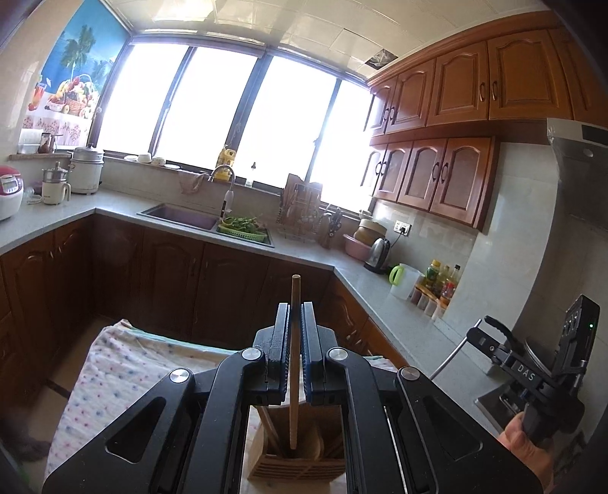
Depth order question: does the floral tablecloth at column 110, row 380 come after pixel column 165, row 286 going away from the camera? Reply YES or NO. NO
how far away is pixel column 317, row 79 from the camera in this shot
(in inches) 63.9
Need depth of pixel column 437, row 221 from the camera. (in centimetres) 127.4
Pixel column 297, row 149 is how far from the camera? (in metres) 1.791
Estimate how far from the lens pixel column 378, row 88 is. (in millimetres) 1463
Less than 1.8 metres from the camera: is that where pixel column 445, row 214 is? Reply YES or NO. YES
